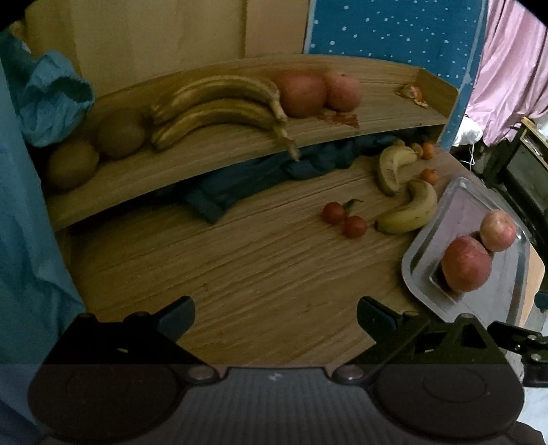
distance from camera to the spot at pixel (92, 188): 0.208 meters
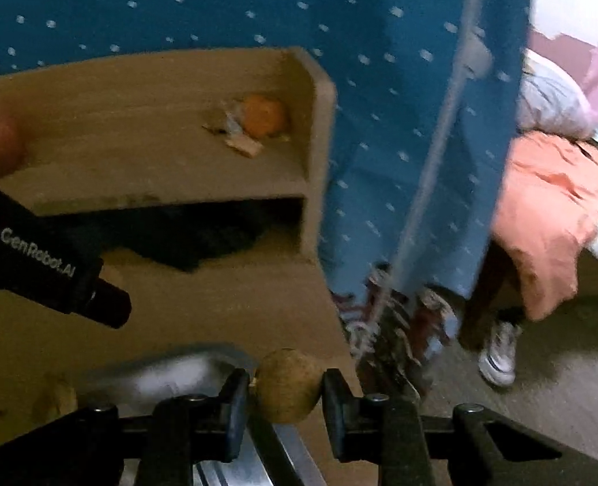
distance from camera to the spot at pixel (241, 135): 0.341 meters
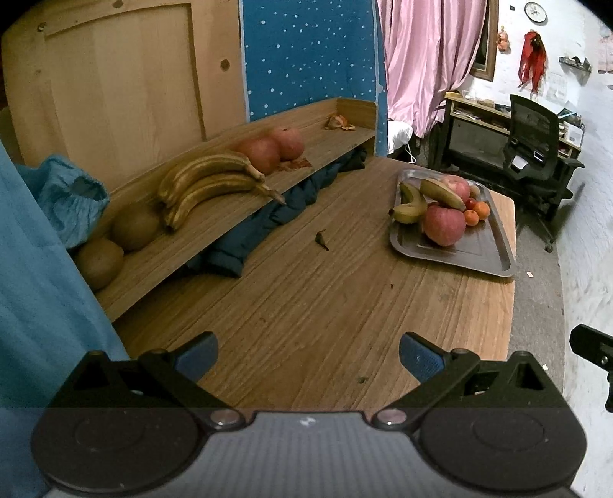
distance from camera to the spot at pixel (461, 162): 2.239 meters
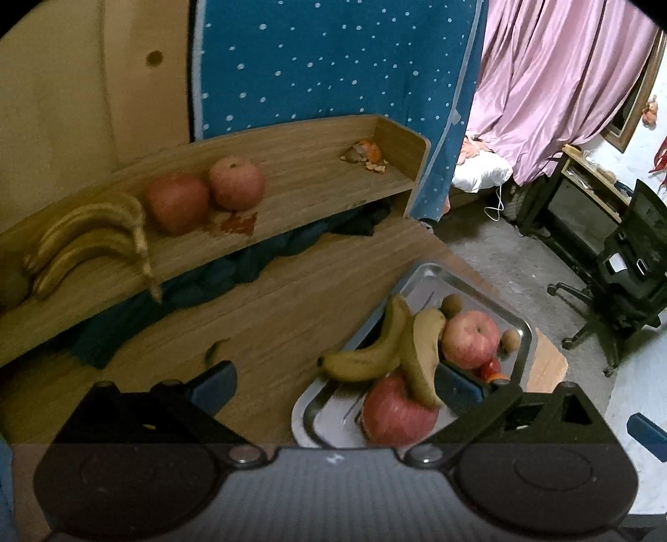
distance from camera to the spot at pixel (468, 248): 1.680 meters
